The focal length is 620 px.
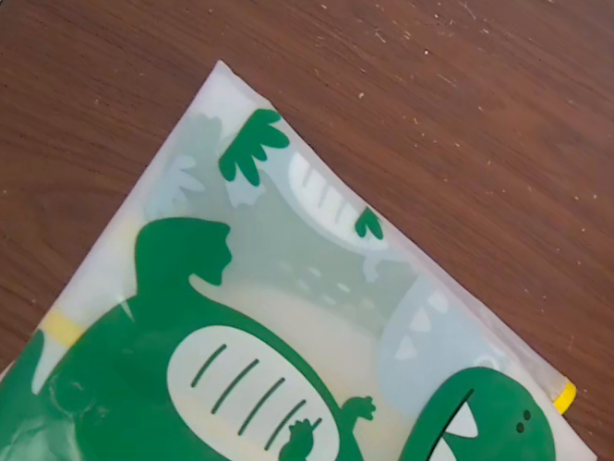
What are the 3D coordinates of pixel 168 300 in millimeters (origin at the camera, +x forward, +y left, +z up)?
(244, 49, -26)

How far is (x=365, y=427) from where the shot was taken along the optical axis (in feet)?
0.796

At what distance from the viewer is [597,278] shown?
1.169 feet

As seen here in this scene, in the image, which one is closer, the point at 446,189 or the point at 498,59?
the point at 446,189

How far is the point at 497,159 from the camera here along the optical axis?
1.256 feet

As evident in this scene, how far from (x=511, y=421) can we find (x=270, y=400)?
0.108 m

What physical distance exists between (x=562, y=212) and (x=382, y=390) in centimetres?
19.2

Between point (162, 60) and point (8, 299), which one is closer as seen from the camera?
point (8, 299)

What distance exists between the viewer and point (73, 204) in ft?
1.081

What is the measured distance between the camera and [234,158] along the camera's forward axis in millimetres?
274

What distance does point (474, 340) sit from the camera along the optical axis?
0.265m

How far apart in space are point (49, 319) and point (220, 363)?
0.061 meters

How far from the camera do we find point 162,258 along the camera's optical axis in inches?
9.90

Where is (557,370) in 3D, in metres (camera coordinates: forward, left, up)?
(0.322, -0.139, -0.072)

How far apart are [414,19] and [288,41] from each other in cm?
8.4

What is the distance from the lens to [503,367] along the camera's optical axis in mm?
265

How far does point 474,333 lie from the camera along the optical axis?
0.266 metres

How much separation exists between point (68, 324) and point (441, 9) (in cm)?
30.3

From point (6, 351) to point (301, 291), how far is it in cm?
13.3

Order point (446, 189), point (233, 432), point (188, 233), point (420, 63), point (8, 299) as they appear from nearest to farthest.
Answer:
point (233, 432)
point (188, 233)
point (8, 299)
point (446, 189)
point (420, 63)

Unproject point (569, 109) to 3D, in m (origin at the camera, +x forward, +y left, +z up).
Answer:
(0.412, -0.175, 0.075)

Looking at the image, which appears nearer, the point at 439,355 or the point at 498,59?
the point at 439,355

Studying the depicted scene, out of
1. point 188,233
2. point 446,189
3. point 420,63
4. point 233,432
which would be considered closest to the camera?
point 233,432
